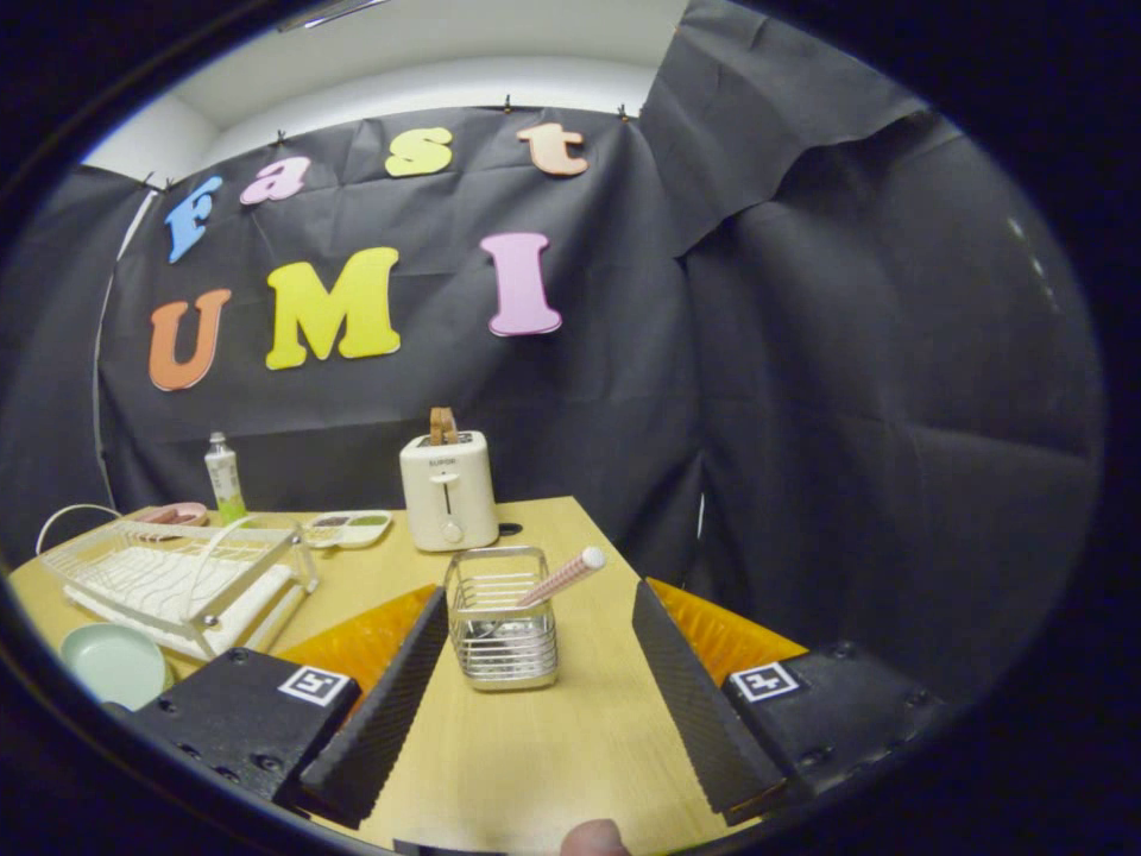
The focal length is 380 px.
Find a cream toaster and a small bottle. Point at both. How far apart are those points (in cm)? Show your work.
Cream toaster: at (448, 490), depth ≈ 46.7 cm
Small bottle: at (224, 476), depth ≈ 49.6 cm
Offset across the image ≈ 45.1 cm
Depth offset = 49.6 - 46.7 = 2.9 cm
Straight-line distance = sqrt(offset across the image^2 + depth offset^2) = sqrt(45.1^2 + 2.9^2) = 45.2 cm
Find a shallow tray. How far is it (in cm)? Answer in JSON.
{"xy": [348, 527], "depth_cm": 56.6}
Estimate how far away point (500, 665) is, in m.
0.21
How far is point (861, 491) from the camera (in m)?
0.42
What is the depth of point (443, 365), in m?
0.79
